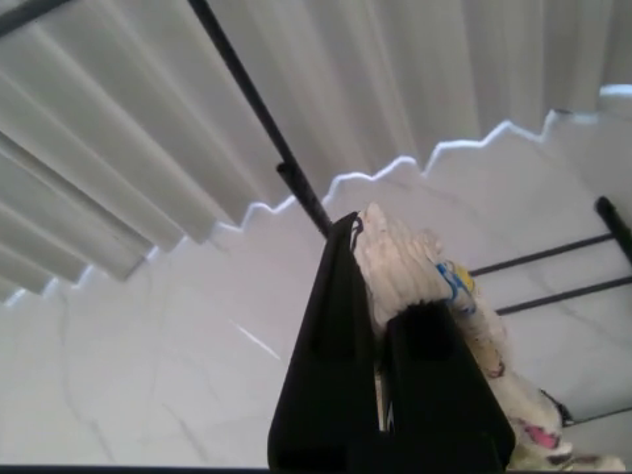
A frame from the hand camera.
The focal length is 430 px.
The scene depth at the surface at (630,348) is 3.4 feet.
Seen from the camera, of the surface at (569,84) and the surface at (296,33) the further one is the surface at (569,84).
Of the two, the surface at (53,67) and the surface at (292,273), the one nearest the camera is the surface at (53,67).
The surface at (249,136) has a depth from the camera of 4.8 feet.
In camera coordinates, the surface at (573,58) has a depth of 4.3 feet.
